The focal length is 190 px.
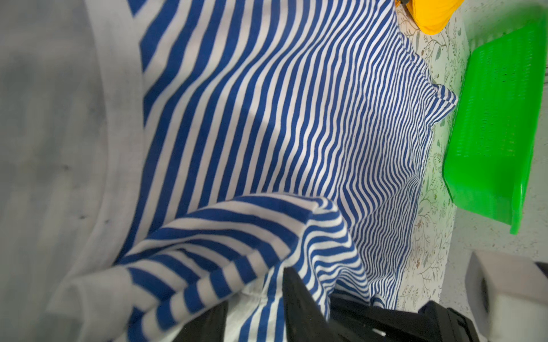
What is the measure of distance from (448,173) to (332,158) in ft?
1.15

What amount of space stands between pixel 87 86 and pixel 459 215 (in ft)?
2.54

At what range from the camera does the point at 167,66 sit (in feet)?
0.25

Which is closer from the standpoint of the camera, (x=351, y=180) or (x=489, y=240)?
(x=351, y=180)

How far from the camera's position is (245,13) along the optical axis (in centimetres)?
9.5

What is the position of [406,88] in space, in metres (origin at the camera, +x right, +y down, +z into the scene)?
(0.168, -0.088, 0.222)

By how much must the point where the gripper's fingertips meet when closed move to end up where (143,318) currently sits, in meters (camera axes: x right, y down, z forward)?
(-0.041, -0.002, -0.029)

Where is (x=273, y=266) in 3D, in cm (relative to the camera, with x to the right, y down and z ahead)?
(0.4, 3.9, 8.1)

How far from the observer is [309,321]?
61mm

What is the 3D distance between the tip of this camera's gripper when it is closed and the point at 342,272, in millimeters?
81

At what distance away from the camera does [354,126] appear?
0.17m

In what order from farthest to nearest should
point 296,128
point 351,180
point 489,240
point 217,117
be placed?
point 489,240
point 351,180
point 296,128
point 217,117

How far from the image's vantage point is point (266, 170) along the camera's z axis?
0.12 m

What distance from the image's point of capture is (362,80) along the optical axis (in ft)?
0.57

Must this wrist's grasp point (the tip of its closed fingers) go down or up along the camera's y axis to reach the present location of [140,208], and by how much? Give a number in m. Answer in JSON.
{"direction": "up", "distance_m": 0.035}

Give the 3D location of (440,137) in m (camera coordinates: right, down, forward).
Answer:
(0.317, -0.053, 0.339)

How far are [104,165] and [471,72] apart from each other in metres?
0.59

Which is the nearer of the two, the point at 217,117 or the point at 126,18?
the point at 126,18

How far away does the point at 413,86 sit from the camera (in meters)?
0.23

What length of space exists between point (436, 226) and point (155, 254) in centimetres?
50.8

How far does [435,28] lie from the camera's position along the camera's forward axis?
0.840 ft

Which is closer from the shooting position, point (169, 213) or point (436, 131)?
point (169, 213)

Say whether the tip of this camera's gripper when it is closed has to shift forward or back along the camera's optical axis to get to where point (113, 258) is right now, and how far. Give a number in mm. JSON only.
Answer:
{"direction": "back", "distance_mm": 19}

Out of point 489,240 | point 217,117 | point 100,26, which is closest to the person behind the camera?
point 100,26

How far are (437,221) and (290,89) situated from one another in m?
0.45

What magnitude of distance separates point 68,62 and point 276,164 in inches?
3.92

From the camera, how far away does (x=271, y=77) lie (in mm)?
113
